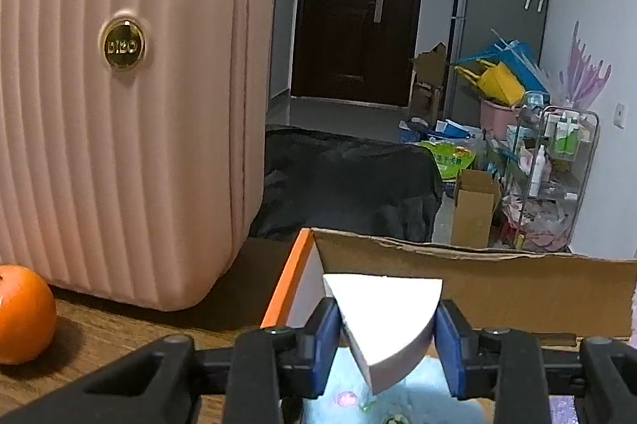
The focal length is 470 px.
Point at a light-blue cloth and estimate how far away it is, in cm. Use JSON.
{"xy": [414, 408], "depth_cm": 19.2}
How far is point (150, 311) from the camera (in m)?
0.28
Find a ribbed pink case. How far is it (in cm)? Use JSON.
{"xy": [70, 166], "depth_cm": 22.7}
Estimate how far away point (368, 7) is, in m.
4.27
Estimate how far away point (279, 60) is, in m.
4.10
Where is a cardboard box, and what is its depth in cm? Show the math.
Location: (476, 194)
Opposite edges: (455, 207), (494, 211)
Span in the image = √((494 − 455)² + (211 − 207)²) = 39 px
Real span ≈ 17.0 cm
Distance from the camera = focal length × real span / span in the image = 470 × 17.0 / 39 = 204.9 cm
